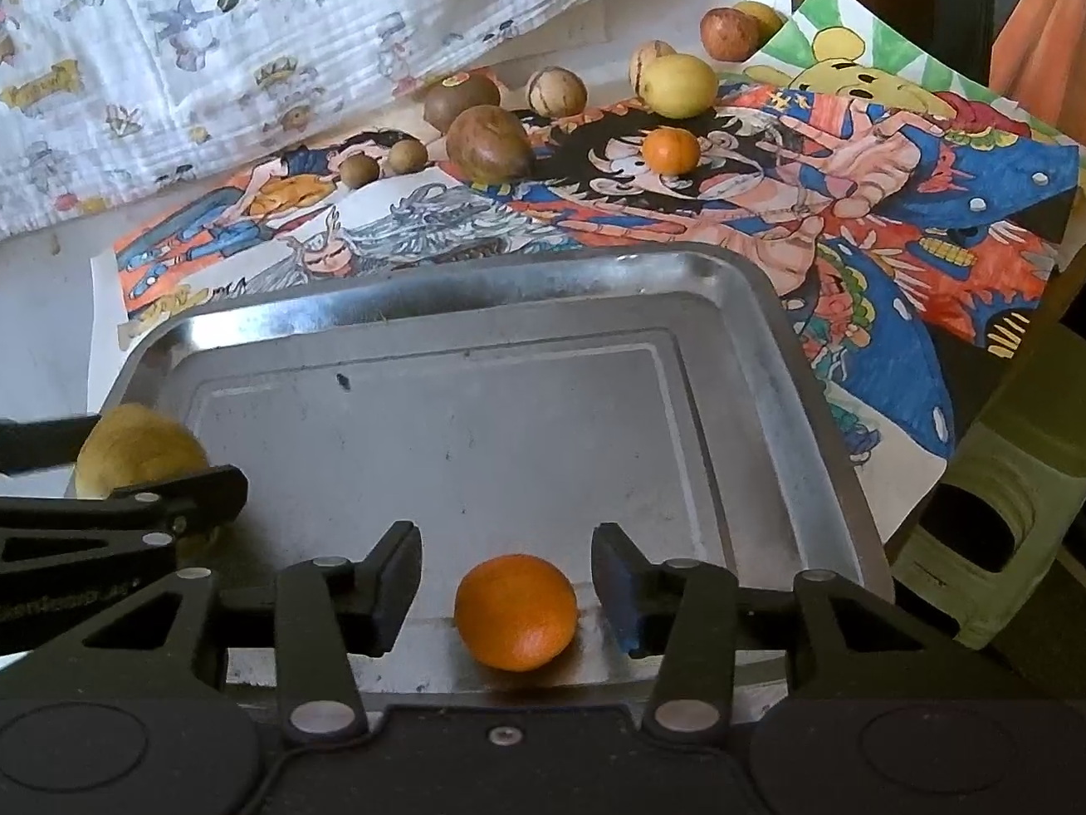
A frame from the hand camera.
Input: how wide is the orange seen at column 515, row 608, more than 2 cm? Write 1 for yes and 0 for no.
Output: 1
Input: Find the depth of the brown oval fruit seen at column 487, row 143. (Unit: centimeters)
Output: Close to 36.8 cm.
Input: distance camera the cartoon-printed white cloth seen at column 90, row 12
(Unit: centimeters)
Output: Looks like 32.7 cm.
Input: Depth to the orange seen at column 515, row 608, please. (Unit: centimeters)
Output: Maybe 15.2 cm.
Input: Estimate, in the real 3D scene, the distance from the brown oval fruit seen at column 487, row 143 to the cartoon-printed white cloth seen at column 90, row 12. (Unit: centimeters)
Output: I get 33.3 cm.
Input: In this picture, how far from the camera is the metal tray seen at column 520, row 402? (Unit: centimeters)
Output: 24.0 cm or so.
